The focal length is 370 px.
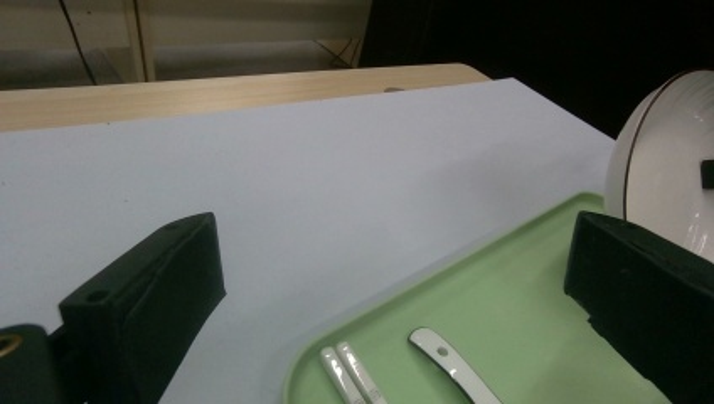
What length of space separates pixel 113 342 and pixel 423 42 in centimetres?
156.4

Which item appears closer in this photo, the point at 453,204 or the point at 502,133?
the point at 453,204

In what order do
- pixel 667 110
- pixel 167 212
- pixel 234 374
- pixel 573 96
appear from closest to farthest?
pixel 234 374, pixel 167 212, pixel 667 110, pixel 573 96

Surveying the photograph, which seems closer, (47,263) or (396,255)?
(47,263)

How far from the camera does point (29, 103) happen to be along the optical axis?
0.316 m

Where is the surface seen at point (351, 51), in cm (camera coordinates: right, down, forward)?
(-3.8, -90.8, 219.4)

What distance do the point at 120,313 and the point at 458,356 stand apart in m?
0.191

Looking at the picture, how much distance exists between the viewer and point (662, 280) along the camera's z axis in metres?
0.065

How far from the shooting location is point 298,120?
36.1cm

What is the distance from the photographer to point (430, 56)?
1458 mm

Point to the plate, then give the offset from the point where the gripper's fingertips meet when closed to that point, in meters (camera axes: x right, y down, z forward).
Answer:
[664, 169], offset (0.219, -0.032, 0.157)

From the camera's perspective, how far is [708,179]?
277 millimetres

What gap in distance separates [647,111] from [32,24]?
1480 mm

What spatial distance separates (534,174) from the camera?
403mm

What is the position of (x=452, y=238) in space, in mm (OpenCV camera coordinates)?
(76, 29, 294)

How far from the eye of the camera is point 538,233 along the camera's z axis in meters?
0.319

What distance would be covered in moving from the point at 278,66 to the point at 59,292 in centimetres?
193.6

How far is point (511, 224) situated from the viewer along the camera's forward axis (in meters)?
0.327
